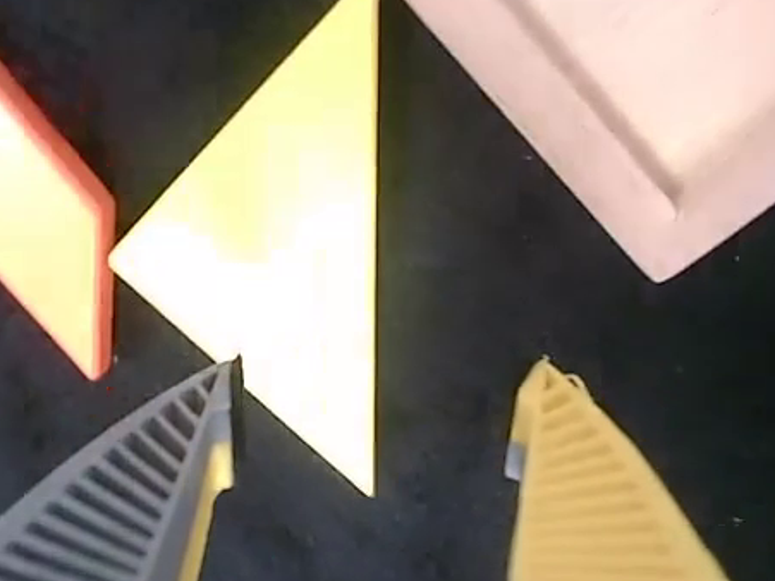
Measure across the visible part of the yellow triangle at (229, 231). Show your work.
True span ≈ 4.6 cm
Edges: (129, 231), (375, 232)
Span in pixels = √((375 - 129)² + (232 - 231)²) = 246 px
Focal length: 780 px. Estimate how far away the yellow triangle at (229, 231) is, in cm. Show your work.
Distance = focal length × true span / span in pixels = 780 × 4.6 / 246 = 14.6 cm
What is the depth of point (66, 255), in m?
0.151
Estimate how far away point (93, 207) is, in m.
0.145
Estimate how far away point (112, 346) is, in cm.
15.9
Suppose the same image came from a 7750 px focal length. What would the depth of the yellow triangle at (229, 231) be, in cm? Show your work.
Distance = focal length × true span / span in pixels = 7750 × 4.6 / 246 = 144.9 cm
